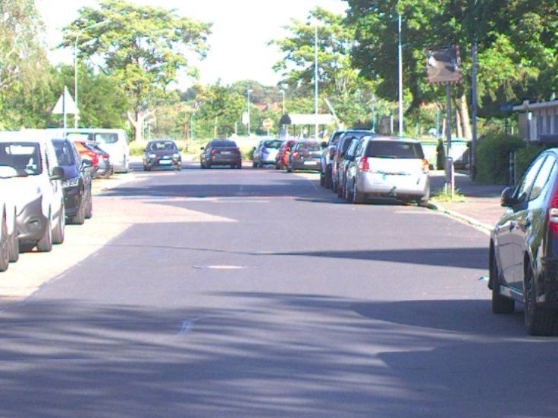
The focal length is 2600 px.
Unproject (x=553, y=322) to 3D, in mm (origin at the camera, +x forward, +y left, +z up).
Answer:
(20247, -2135, -876)

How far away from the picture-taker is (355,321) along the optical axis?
22.5m

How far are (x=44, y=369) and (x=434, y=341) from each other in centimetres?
362

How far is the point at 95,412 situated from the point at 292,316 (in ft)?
26.8

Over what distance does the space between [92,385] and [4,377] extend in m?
0.99

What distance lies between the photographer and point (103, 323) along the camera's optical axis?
22267mm

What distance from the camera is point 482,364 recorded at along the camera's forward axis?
59.9 ft

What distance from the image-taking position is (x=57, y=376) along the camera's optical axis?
17458 mm

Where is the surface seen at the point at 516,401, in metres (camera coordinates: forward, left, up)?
(15.60, -1.42, -1.15)

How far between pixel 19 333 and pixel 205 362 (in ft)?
10.7

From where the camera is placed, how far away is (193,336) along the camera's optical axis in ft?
68.6

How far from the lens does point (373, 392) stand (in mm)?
16148

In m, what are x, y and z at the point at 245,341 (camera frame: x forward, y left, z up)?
(20.23, 0.26, -1.03)

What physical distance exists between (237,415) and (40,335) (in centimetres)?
648

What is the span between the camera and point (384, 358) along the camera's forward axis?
18.7 metres

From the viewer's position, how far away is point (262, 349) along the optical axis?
63.9ft

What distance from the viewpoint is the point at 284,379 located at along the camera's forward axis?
17141 mm
